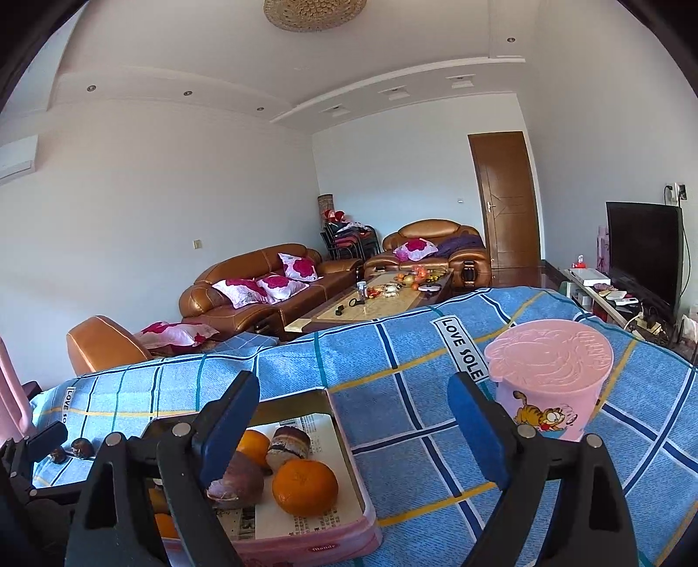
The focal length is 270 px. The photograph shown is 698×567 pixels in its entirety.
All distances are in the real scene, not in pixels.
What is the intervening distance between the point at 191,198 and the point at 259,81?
5.255 ft

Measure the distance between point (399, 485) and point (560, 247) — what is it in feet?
12.39

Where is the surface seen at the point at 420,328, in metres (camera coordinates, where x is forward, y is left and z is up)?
(0.304, -0.080, -0.033)

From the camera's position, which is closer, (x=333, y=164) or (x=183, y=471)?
(x=183, y=471)

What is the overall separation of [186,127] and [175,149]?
1.170 feet

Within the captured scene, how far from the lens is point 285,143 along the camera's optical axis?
361.0cm

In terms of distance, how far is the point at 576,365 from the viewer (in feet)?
0.42

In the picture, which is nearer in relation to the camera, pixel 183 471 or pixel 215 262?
pixel 183 471

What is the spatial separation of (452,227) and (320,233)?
199.3cm

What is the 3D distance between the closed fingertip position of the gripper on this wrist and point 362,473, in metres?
0.12

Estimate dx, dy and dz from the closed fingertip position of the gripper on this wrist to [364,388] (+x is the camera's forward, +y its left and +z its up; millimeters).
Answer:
(139, -12, -55)

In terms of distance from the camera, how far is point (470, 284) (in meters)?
2.83

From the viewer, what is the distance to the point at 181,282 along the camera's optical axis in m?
2.24

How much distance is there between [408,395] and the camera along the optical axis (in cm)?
25.7

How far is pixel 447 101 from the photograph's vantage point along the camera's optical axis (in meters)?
3.15

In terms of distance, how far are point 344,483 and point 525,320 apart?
0.868 ft

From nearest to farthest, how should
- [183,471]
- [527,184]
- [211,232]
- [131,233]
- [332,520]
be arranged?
[183,471]
[332,520]
[131,233]
[211,232]
[527,184]

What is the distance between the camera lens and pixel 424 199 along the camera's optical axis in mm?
3817

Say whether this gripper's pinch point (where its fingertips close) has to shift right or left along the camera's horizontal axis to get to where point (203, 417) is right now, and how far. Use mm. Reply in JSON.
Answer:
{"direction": "left", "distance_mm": 52}

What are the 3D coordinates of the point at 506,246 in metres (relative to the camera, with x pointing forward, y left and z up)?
(3.545, -2.361, 0.826)

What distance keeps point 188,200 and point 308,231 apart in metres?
2.06

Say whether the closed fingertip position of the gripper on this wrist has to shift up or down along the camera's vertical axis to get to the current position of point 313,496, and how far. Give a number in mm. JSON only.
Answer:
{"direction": "down", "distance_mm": 91}

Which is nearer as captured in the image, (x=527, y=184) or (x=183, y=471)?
(x=183, y=471)

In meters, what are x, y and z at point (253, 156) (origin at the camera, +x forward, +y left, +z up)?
(3.070, 1.323, 1.935)

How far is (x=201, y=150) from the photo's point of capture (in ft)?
7.68

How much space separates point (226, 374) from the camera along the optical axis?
28.6 centimetres

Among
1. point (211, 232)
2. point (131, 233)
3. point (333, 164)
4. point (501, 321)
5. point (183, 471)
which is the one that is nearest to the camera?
point (183, 471)
